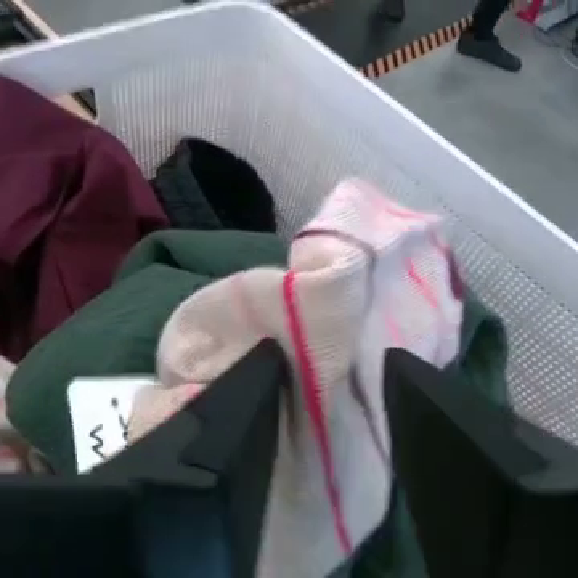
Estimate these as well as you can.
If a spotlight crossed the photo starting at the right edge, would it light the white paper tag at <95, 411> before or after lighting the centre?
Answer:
after
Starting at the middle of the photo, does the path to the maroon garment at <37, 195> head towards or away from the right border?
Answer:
away from
